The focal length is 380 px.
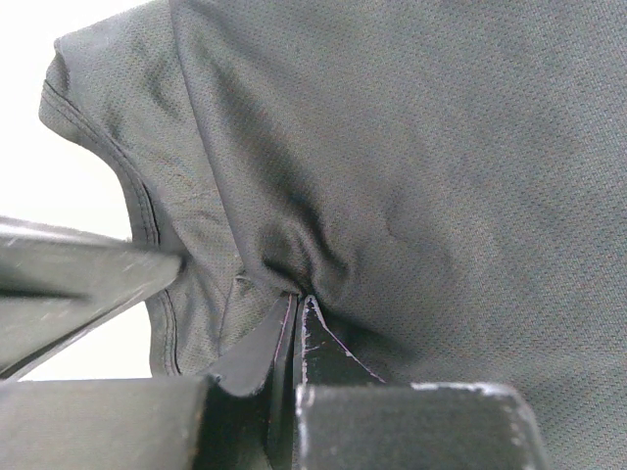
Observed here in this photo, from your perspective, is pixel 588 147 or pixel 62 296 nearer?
pixel 588 147

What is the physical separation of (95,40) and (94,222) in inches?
3.13

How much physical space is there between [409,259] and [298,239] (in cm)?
3.9

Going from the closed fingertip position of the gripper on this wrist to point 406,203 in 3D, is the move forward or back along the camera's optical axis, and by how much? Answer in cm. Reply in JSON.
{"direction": "back", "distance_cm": 2.4}

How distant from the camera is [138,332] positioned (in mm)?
185

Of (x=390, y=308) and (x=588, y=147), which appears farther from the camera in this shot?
(x=390, y=308)

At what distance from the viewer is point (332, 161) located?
0.429 feet

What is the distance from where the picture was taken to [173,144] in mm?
152

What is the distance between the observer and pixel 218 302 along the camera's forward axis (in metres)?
0.162

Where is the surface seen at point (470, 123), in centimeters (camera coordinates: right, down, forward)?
(4.5, -3.4, 11.4)

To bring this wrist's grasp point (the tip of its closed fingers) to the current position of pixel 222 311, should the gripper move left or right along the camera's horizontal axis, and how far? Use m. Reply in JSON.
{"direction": "left", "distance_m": 0.033}

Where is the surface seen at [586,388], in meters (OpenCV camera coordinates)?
(0.080, 0.045, 0.113)

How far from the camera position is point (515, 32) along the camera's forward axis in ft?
0.355

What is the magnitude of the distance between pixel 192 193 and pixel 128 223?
0.044m

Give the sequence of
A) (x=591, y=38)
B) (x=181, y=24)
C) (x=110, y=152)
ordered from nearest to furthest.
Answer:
(x=591, y=38), (x=181, y=24), (x=110, y=152)

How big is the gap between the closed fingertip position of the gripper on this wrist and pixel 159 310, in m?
0.073

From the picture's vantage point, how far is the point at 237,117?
136mm

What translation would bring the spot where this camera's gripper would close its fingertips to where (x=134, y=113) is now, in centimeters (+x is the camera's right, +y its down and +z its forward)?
(-6.5, -7.4, 0.2)

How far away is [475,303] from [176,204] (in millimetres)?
119

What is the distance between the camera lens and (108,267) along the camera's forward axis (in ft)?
0.480

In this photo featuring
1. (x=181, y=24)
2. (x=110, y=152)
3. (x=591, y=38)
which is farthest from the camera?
(x=110, y=152)

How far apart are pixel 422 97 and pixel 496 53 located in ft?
0.077

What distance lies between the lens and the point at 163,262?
0.157 m

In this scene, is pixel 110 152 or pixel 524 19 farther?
pixel 110 152

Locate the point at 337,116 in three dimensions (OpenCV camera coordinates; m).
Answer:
(0.006, -0.041, 0.128)

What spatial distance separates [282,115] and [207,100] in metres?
0.028

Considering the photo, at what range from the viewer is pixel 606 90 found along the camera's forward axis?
0.104 m
